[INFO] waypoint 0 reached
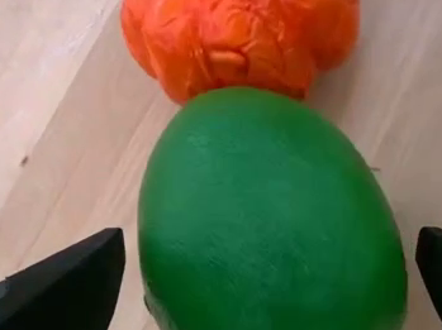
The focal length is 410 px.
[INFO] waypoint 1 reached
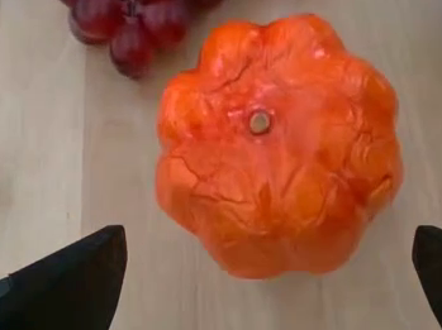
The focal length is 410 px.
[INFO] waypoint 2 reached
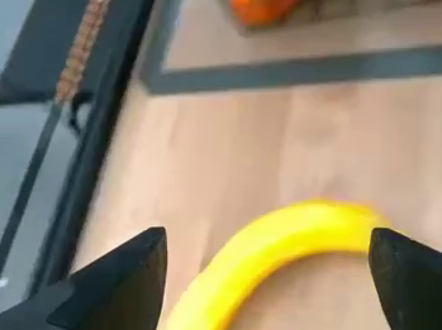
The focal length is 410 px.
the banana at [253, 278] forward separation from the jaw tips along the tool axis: 4.3in
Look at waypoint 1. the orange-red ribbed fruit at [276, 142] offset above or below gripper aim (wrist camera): up by 1.1in
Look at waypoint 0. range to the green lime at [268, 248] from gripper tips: 0.9in
